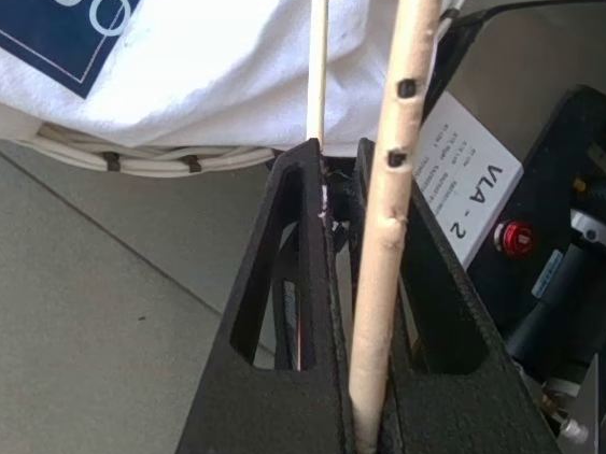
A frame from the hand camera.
Distance, the surface at <138, 405> to the surface at <531, 116>?
433 mm.
camera to the surface at <167, 18> longer than camera to the surface at <552, 55>?
No.
the surface at <138, 405> further than 1000 mm from cam
No.
The surface at <553, 362> and the surface at <230, 238>: which one is nearer to the camera?
The surface at <553, 362>.
distance camera the surface at <531, 116>
509 mm.
If I'm looking through this camera, how far away is the surface at <604, 391>?
388 mm.
How far is it from the surface at <230, 238> over to the surface at <167, 18>?
440 mm.
